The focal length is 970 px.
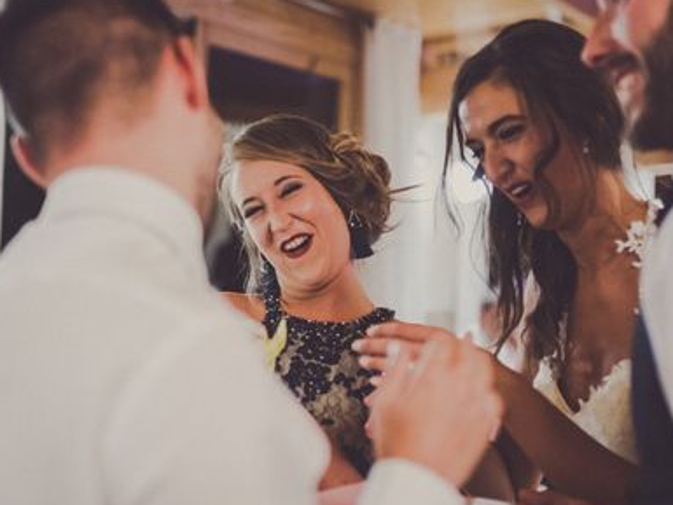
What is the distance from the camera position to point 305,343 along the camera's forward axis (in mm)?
2430

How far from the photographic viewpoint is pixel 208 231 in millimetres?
1157

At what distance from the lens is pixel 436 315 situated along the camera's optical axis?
809 cm

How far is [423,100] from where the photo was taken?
7.50 metres

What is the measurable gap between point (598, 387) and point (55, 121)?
1.41 metres

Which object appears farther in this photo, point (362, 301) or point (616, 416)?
point (362, 301)

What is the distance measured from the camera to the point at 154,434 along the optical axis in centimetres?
85

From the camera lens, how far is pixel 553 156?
2.11m

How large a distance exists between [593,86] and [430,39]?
543 cm

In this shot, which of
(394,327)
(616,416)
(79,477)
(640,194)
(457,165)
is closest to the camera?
(79,477)

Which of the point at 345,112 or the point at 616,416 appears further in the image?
the point at 345,112

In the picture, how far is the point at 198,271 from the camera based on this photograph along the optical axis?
40.8 inches

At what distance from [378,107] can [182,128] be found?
5.85 metres

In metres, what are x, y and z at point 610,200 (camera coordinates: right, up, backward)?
(0.60, 0.12, -2.18)

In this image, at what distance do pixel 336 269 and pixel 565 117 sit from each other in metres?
0.71

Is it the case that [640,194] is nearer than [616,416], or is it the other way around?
[616,416]

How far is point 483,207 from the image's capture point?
8.08 ft

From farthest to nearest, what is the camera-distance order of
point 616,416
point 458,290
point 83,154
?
point 458,290
point 616,416
point 83,154

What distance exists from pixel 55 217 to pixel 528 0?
5791mm

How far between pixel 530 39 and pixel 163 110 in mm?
1279

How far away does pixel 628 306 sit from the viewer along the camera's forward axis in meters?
2.10

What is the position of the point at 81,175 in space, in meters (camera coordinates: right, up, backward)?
(-0.27, 0.08, -1.01)

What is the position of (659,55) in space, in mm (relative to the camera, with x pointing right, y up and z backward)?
(367, 225, -1119)
